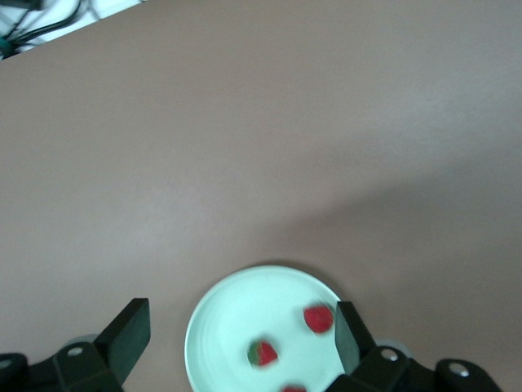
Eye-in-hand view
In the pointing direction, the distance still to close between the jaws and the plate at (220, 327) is 204 millimetres.
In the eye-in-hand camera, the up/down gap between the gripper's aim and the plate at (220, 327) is 108 millimetres down.
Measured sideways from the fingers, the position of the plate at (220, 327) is 41 millimetres to the left.
